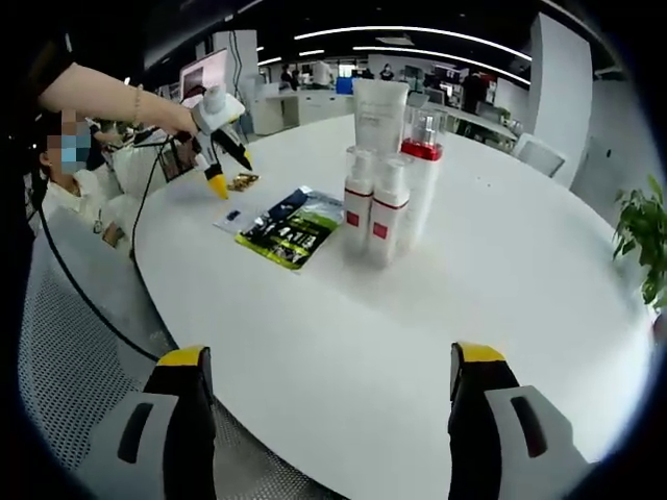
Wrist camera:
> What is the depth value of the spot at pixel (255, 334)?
18.7 centimeters
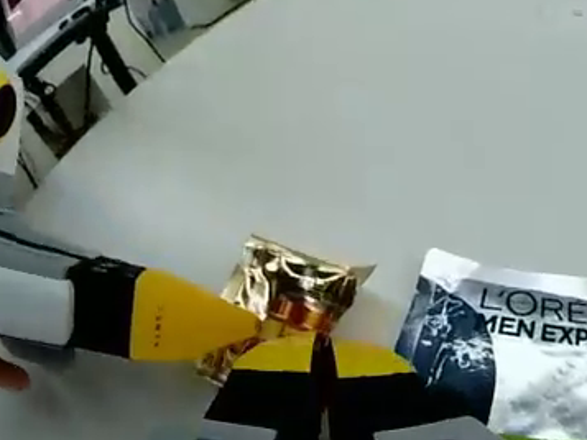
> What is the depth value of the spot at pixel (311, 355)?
9.5 centimeters
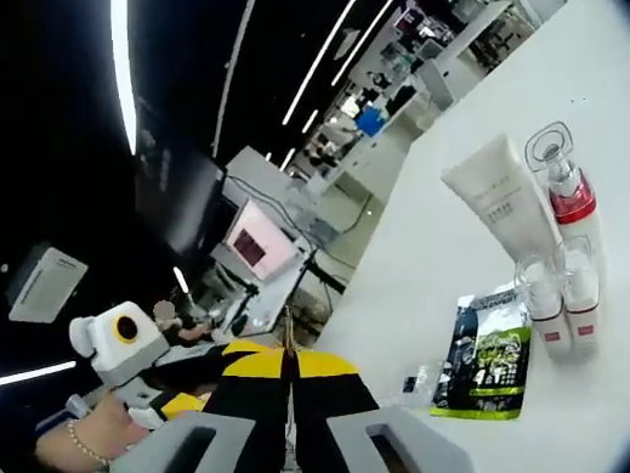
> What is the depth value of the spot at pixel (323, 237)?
433.8 centimeters
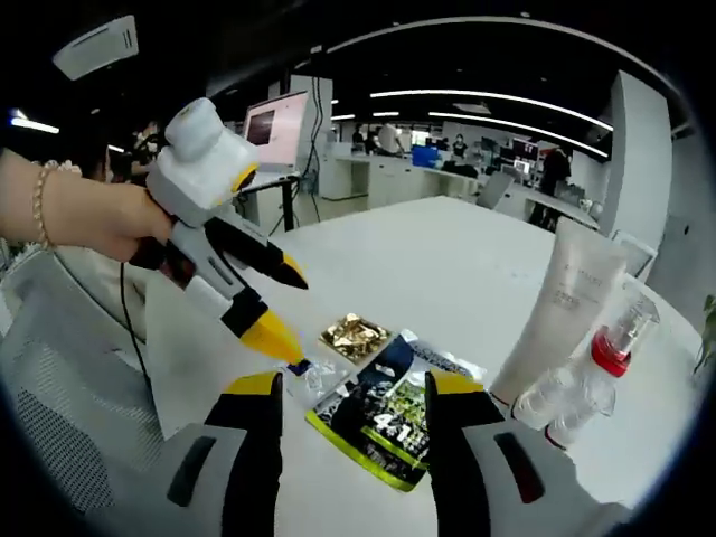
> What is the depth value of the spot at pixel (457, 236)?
58.3 centimeters
